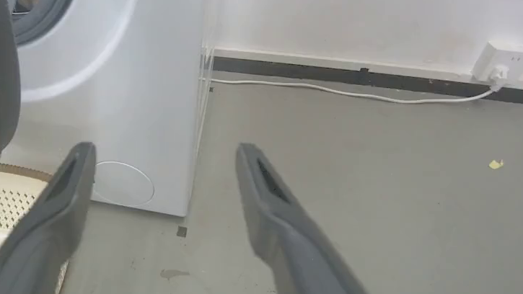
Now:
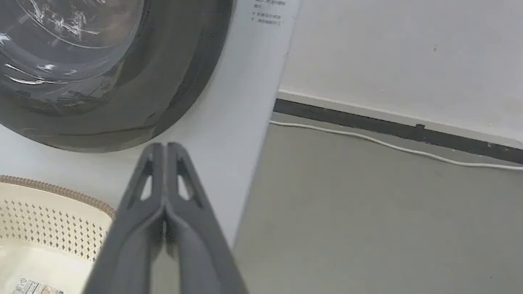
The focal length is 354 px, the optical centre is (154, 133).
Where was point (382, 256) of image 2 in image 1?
[335, 196]
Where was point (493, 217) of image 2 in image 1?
[437, 148]
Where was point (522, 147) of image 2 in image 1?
[461, 80]
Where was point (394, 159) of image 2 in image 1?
[342, 104]
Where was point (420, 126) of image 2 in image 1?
[364, 70]
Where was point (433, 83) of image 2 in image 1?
[372, 26]
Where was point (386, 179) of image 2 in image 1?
[335, 123]
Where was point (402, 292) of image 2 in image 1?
[355, 228]
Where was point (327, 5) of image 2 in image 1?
out of view
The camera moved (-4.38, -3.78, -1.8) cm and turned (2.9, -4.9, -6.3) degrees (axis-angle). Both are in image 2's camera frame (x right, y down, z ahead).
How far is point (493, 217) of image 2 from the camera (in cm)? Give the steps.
Match in image 1: (437, 148)
Lens distortion: too large to triangulate
Depth ≈ 72.0 cm
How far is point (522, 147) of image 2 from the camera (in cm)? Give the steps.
Match in image 1: (461, 80)
Lens distortion: too large to triangulate
Depth ≈ 81.9 cm
